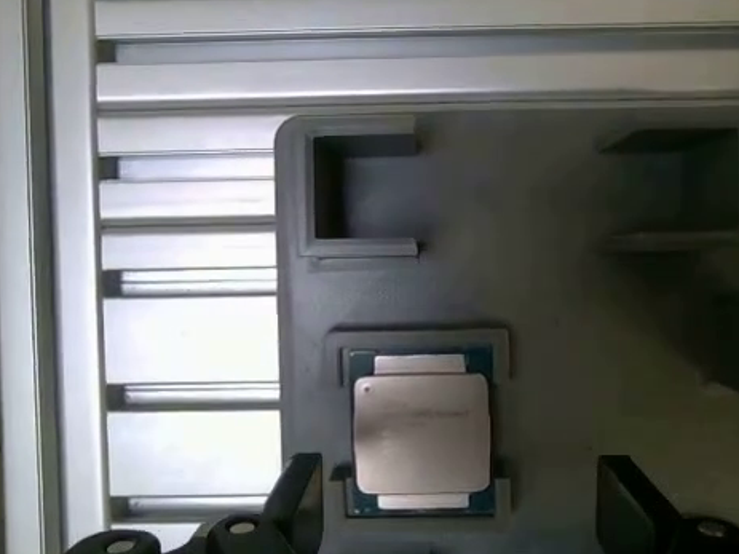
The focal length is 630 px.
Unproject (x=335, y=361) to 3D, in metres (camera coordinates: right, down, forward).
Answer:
(-0.010, 0.027, 0.199)

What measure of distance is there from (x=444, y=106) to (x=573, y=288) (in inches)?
2.92

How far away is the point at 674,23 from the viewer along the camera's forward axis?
201mm

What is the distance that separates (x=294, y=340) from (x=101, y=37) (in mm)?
122

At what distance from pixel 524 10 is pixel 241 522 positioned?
17.9cm

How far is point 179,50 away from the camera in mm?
217

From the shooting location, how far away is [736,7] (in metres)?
0.20

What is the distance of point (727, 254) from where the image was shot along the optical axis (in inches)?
7.73

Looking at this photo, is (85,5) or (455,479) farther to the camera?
(85,5)

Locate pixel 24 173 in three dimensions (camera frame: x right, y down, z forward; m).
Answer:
(-0.116, -0.035, 0.219)

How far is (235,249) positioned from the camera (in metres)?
0.22

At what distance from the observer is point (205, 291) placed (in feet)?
0.72

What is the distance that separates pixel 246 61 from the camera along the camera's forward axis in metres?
0.21

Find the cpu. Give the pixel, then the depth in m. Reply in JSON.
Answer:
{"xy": [422, 431], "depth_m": 0.192}

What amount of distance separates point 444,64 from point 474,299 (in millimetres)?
79

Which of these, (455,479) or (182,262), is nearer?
(455,479)

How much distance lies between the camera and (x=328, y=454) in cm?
20.8
